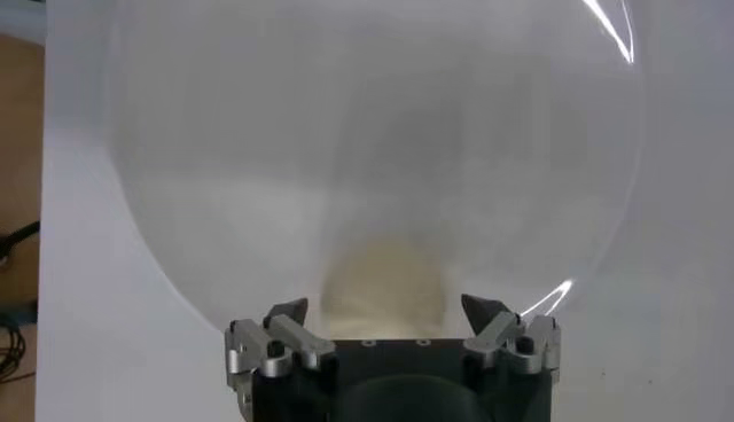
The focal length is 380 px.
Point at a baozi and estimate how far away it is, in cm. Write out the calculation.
Pixel: (384, 282)
Opposite edges: (323, 290), (444, 287)
Size in pixels = √((444 − 323)² + (290 − 287)²) = 121 px
Physical size ≈ 8.3 cm
Depth = focal length × physical size ÷ size in pixels = 380 × 8.3 ÷ 121 = 26.1 cm
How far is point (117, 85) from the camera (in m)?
0.20
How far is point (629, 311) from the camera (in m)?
0.29
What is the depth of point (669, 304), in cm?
29.0
